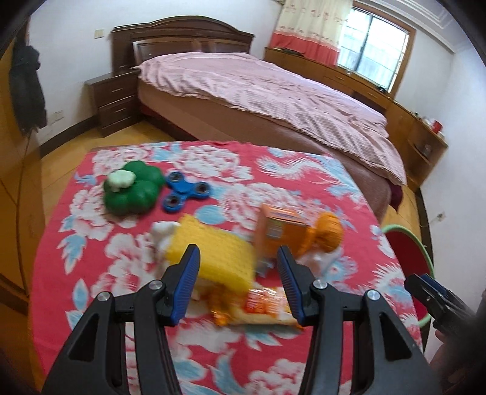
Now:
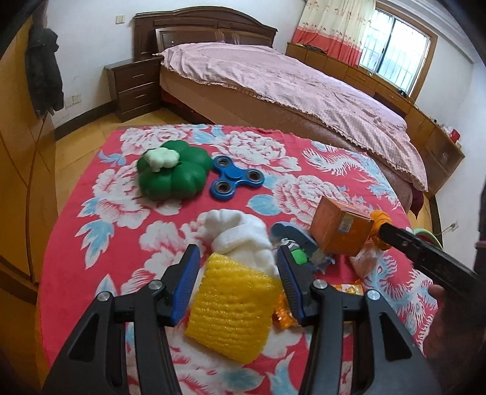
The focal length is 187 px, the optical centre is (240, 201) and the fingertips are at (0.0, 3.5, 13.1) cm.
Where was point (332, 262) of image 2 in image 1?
[270, 265]
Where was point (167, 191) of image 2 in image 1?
[125, 208]
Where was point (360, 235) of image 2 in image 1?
[293, 240]
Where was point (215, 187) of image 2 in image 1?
[166, 201]
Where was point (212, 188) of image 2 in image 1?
[163, 202]
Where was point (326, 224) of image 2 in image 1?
[260, 230]
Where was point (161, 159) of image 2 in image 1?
[118, 181]
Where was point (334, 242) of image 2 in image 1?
[267, 248]
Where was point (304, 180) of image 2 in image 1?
[254, 188]
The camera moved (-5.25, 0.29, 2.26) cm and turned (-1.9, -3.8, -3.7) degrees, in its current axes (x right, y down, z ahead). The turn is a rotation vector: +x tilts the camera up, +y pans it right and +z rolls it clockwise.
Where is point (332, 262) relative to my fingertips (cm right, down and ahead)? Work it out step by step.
Same point in image 1: (270, 265)
Lens distortion: too large to triangulate
Estimated depth ≈ 16.0 cm
Right of the camera ≈ 8.9 cm
Down from the camera ≈ 5.9 cm
From the fingertips = (right, down, depth) − fingertips = (8.9, 5.9, 16.0) − (0.0, 3.5, 13.1) = (8.9, 2.4, 2.9) cm
If I closed now, would that point be between the fingertips? no
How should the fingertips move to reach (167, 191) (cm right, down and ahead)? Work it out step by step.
Same point in image 1: (125, 208)
Lens distortion: too large to triangulate
Estimated depth ≈ 18.8 cm
Right of the camera ≈ -7.8 cm
Down from the camera ≈ -1.0 cm
From the fingertips = (right, down, depth) − fingertips = (-7.8, -1.0, 18.8) − (0.0, 3.5, 13.1) = (-7.8, -4.5, 5.7) cm
If I closed now, would that point be between the fingertips? no
